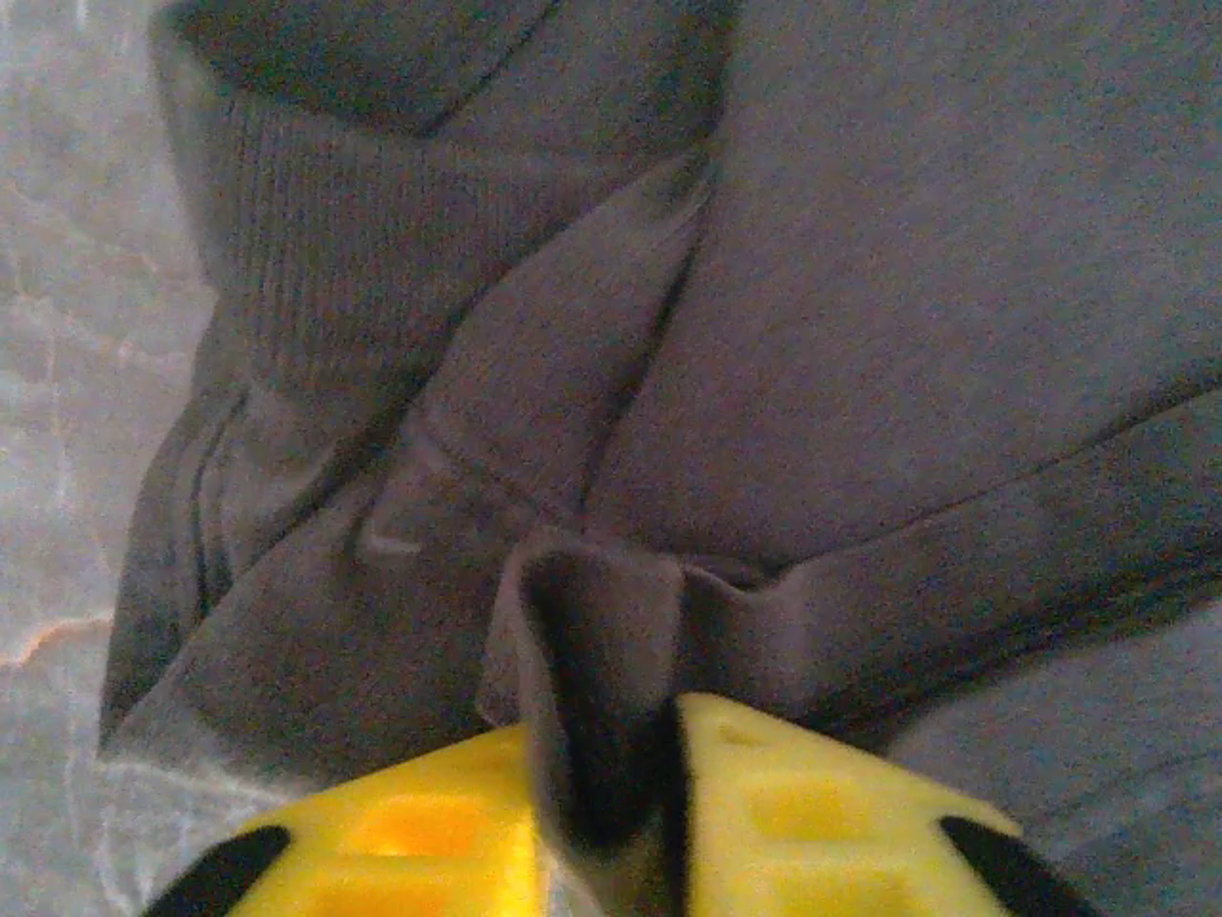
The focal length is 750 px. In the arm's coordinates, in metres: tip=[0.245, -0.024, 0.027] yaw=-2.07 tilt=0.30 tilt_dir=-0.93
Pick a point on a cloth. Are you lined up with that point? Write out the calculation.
Cloth: pixel (804, 316)
Where the gripper would land: (611, 738)
Offset right in the image ≈ 0.029 m
Offset up in the image ≈ 0.051 m
Image right, in the arm's axes = (cos(yaw), sin(yaw)) = (cos(-2.07), sin(-2.07)) = (-0.479, -0.878)
Image up, in the arm's axes = (-sin(yaw), cos(yaw)) = (0.878, -0.479)
Move = offset right × image right + offset up × image up = 0.029 × (-0.479, -0.878) + 0.051 × (0.878, -0.479) = (0.031, -0.050) m
Goal = tip + move = (0.245, -0.024) + (0.031, -0.050) = (0.276, -0.074) m
Length of the move = √(0.031² + (-0.050)²) = 0.059 m
Lined up (within 0.02 m)? 0.059 ≥ 0.02, so no
